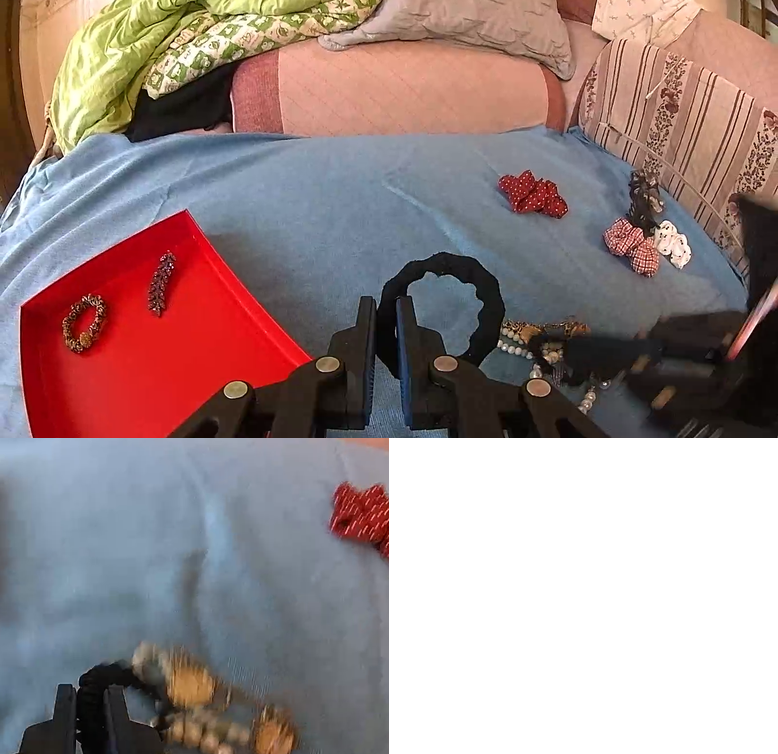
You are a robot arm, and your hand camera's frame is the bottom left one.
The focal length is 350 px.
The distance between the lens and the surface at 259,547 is 26.7 cm.
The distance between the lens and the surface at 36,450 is 38.2 cm.
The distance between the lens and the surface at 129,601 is 22.2 cm.
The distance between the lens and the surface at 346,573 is 25.5 cm.
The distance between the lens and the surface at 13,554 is 24.6 cm.
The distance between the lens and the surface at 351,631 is 21.9 cm.
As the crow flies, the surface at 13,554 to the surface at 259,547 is 19.1 cm.
